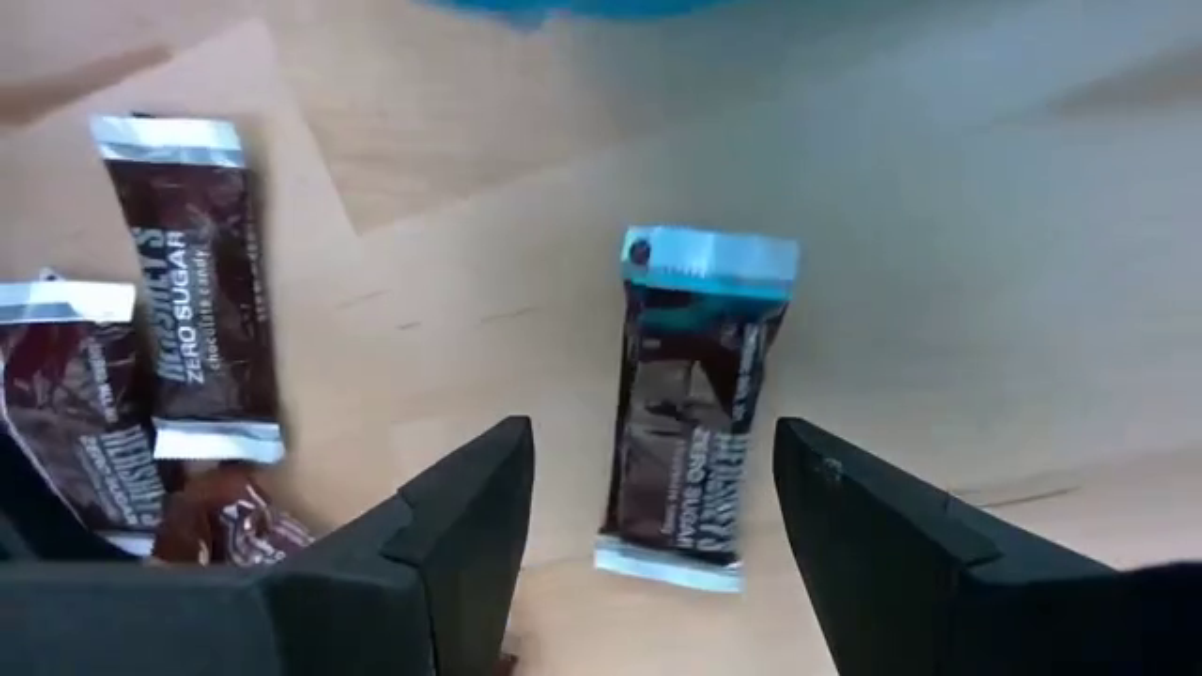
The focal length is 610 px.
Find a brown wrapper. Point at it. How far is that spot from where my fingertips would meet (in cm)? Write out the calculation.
Where the fingertips would meet: pixel (661, 449), depth ≈ 11.0 cm
Brown wrapper: pixel (173, 158), depth ≈ 12.3 cm
Forward = object depth − fingertip depth = 12.3 − 11.0 = 1.3 cm
Right of the fingertips ≈ -9.8 cm
Down from the fingertips ≈ -5.7 cm
Total distance = √(forward² + right² + down²) = √(1.3² + (-9.8)² + (-5.7)²) = 11.4 cm
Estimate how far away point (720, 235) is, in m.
0.107
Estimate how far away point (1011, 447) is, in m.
0.125
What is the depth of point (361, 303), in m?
0.135
